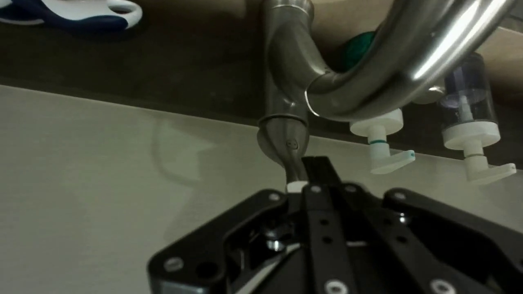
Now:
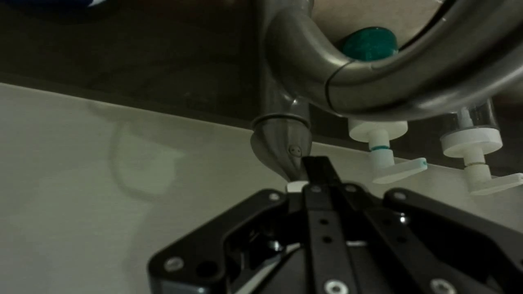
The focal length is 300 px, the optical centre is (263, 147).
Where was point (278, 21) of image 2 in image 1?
[279, 33]
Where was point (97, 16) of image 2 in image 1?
[131, 33]
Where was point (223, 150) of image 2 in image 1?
[239, 145]
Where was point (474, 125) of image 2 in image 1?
[473, 118]
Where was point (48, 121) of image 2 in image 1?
[95, 124]
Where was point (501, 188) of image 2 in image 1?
[497, 178]
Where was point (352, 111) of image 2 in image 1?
[325, 112]
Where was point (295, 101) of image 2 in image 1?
[293, 103]
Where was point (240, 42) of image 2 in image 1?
[253, 49]
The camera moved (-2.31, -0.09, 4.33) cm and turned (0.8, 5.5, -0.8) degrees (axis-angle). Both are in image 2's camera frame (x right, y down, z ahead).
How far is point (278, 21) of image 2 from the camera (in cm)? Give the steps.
Match in image 1: (279, 33)
Lens distortion: small
Corrected for the turn = (279, 33) rotated by (-0.8, -5.5, 0.8) degrees = (252, 38)
Disparity in x = 252 − 278 = -26 px
Pixels from centre = 252 − 263 = -11 px
Depth = (focal length × move right − pixels from centre × move ahead) ÷ disparity = (300 × (-2.31) − (-11) × 4.33) ÷ (-26) = (-693 − (-47.63)) ÷ (-26) = -645.37 ÷ (-26) = 24.8 cm
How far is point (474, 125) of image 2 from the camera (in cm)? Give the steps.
Match in image 1: (473, 118)
Lens distortion: small
Corrected for the turn = (473, 118) rotated by (-0.8, -5.5, 0.8) degrees = (433, 126)
Disparity in x = 433 − 474 = -41 px
Pixels from centre = 433 − 263 = 170 px
Depth = (focal length × move right − pixels from centre × move ahead) ÷ disparity = (300 × (-2.31) − 170 × 4.33) ÷ (-41) = (-693 − 736.1) ÷ (-41) = -1429.1 ÷ (-41) = 34.9 cm
